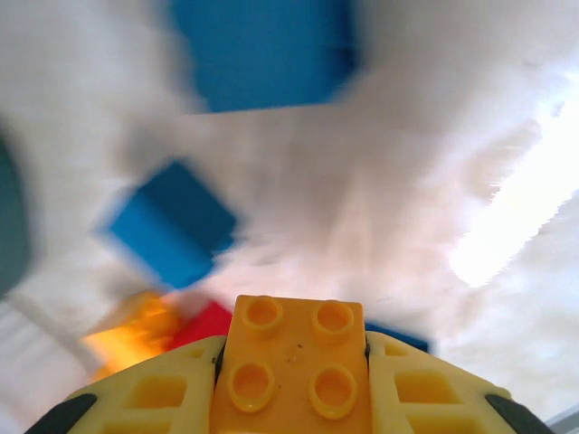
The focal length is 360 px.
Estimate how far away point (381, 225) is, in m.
0.128
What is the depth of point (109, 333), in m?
0.189
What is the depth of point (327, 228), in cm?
13.8
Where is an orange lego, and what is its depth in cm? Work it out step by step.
Location: (294, 374)
Opposite edges: (223, 364), (366, 364)
Apparent size = 366 - 223 = 143 px
True size: about 3.0 cm
Distance from the camera = focal length * true size / apparent size = 360 * 3.0 / 143 = 7.6 cm
